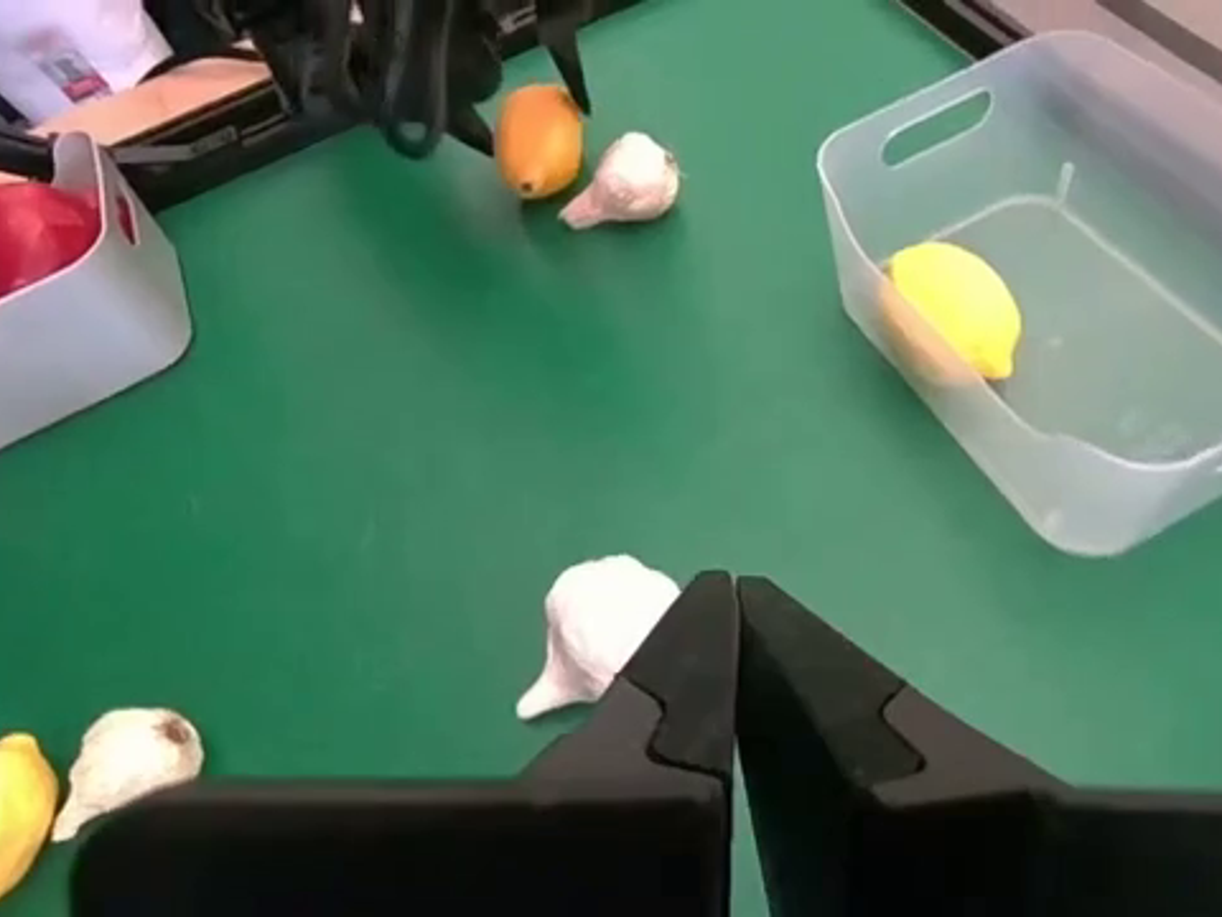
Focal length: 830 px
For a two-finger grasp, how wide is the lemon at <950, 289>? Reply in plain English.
For the lemon at <950, 289>, the width is 54 millimetres.

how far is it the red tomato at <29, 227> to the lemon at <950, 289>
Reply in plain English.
As the crow flies, the red tomato at <29, 227> to the lemon at <950, 289> is 432 millimetres.

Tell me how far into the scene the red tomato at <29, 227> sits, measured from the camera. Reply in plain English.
Measured from the camera, the red tomato at <29, 227> is 398 millimetres away.

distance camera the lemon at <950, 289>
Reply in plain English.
The picture puts the lemon at <950, 289> at a depth of 337 millimetres.

